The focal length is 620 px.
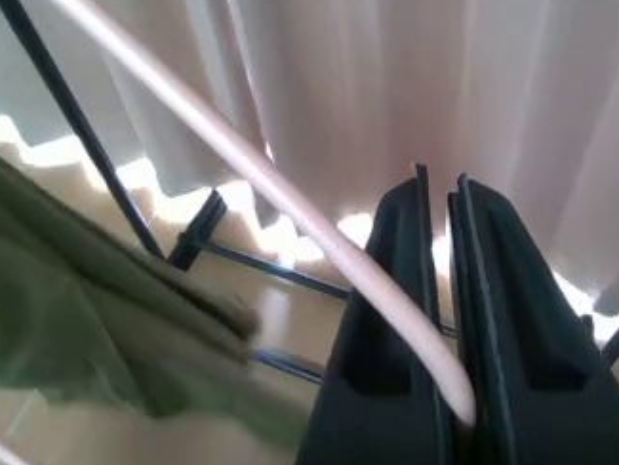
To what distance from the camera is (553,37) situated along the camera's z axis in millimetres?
658

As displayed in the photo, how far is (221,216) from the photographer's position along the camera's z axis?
120.6 cm

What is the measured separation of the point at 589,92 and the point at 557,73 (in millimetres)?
46

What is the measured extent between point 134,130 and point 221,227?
23.1 centimetres

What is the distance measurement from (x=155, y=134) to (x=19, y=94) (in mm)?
264

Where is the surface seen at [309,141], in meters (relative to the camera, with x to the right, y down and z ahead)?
(0.003, -0.133, 0.924)

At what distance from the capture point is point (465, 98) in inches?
30.33

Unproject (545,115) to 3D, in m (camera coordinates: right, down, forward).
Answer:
(0.301, -0.149, 0.755)

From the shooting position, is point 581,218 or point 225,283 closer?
point 581,218

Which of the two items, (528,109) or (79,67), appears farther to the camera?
(79,67)

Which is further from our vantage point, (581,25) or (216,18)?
(216,18)

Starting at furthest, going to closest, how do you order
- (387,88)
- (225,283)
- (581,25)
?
(225,283) > (387,88) > (581,25)

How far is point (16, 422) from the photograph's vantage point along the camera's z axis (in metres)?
1.077

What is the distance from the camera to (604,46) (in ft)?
2.092

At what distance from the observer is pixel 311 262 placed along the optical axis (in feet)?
3.734

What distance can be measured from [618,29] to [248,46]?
0.455 metres

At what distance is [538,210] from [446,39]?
1.137 ft

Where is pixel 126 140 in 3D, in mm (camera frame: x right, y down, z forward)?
(-320, -164, 1152)

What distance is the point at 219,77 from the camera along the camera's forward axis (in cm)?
89.2

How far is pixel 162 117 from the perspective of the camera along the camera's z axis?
101.0cm

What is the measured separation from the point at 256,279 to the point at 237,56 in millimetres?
419

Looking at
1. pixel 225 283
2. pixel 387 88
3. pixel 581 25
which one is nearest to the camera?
pixel 581 25

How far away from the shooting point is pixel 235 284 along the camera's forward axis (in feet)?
3.719
